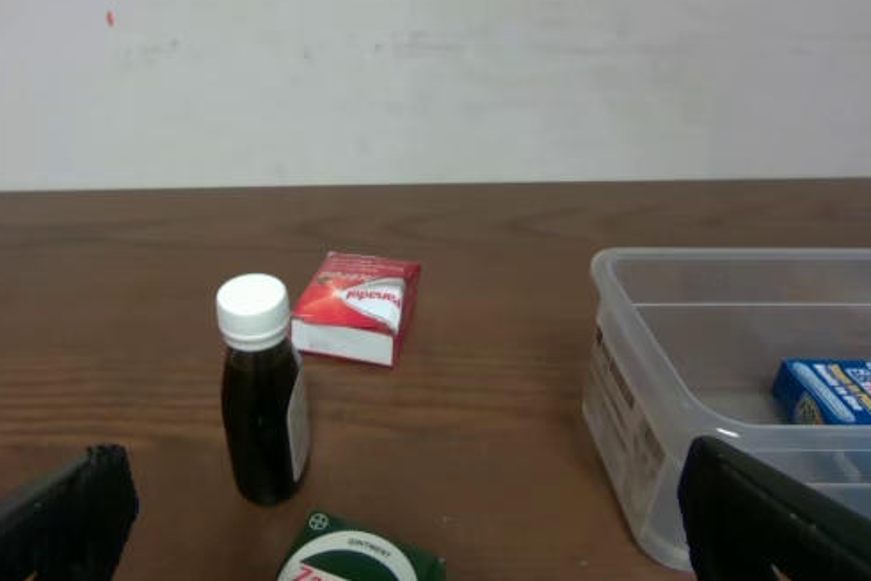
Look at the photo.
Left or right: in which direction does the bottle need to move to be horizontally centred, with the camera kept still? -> right
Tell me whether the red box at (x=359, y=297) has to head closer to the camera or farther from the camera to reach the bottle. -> closer
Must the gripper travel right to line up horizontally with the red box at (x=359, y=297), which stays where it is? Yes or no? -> no
